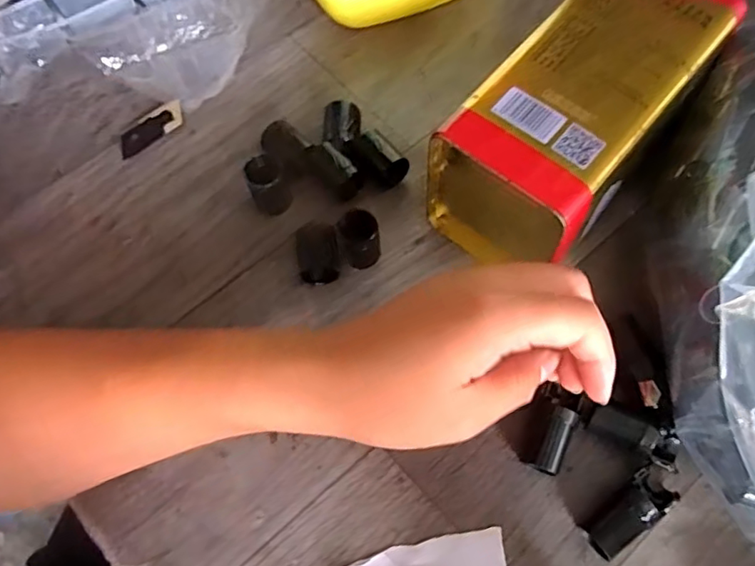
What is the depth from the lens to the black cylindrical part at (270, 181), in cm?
32.7
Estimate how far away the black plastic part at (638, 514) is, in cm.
27.7
